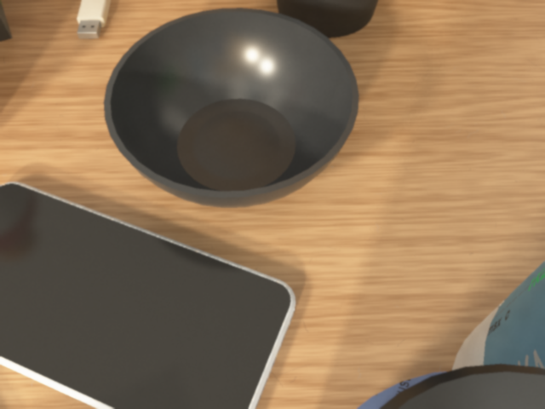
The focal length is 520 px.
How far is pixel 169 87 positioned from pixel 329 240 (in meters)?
0.117

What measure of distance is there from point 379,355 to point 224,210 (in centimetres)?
9.9

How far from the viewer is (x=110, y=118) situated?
233 mm

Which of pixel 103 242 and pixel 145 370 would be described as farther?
pixel 103 242

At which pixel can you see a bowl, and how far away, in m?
(232,106), 0.288 m

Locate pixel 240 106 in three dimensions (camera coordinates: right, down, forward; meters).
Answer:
(-0.018, -0.054, 0.288)

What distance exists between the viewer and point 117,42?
32.1 cm

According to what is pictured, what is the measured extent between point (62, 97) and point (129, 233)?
0.348 ft

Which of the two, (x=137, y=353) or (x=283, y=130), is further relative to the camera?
(x=283, y=130)

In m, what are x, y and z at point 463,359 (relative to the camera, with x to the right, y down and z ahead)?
(0.075, 0.061, 0.206)

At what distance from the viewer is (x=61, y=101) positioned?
29.5cm

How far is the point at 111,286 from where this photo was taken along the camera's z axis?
228mm

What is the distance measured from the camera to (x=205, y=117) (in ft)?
0.933

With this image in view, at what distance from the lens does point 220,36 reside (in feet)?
0.916

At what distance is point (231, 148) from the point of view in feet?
0.897

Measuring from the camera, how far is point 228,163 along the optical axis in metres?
0.268

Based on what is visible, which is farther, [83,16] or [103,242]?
[83,16]

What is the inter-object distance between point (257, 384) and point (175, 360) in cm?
3.4
